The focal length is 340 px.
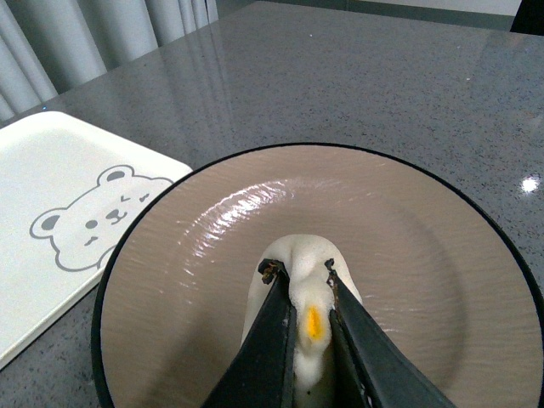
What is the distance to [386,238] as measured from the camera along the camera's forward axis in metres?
0.221

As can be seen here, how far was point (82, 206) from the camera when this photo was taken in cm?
30.3

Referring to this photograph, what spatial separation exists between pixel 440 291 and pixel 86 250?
252 millimetres

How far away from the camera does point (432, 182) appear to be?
223mm

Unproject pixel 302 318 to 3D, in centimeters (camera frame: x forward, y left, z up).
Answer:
(7.6, -0.7, -2.4)

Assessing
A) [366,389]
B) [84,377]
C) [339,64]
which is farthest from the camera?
[339,64]

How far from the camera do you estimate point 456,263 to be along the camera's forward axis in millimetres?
189

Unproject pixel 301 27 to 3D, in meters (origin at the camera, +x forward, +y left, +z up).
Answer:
(0.605, -0.053, 0.326)

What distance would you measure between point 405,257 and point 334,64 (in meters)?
0.360

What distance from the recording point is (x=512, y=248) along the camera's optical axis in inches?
7.13

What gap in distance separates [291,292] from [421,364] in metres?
0.122

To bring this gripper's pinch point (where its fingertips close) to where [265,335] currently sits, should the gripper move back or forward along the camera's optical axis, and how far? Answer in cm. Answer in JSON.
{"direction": "back", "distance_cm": 3.3}

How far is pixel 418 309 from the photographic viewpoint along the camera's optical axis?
0.609ft

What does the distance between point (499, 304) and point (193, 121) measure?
1.121 feet

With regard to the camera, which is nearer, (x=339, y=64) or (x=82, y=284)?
(x=82, y=284)

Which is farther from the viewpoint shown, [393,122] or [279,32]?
[279,32]

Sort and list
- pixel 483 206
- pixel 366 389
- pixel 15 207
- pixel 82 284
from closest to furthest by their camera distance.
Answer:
pixel 366 389
pixel 82 284
pixel 483 206
pixel 15 207

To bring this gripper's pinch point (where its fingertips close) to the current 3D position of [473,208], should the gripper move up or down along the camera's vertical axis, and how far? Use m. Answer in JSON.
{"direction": "up", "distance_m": 0.021}

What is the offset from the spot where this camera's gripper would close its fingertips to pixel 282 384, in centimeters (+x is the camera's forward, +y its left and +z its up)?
(-4.2, 0.7, -1.0)

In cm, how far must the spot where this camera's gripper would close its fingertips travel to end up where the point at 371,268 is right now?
12.2

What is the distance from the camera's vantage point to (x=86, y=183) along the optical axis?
1.077 ft

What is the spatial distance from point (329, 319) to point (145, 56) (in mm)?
602

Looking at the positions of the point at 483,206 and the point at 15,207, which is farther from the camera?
the point at 15,207

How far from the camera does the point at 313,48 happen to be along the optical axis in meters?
0.528

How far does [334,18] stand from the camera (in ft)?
2.051

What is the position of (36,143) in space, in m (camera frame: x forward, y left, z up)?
(0.392, 0.275, 0.077)

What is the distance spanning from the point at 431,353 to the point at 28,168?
40.2 centimetres
